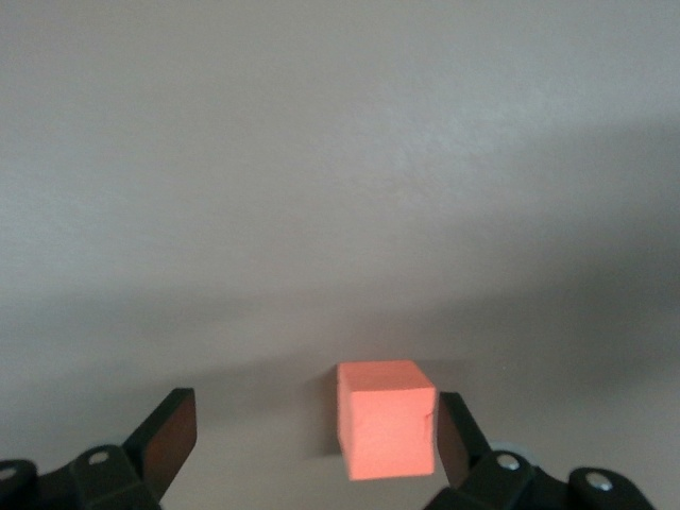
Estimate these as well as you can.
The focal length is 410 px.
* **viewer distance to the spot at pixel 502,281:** 13 in
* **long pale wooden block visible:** False
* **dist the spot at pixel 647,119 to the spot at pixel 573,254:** 5 in
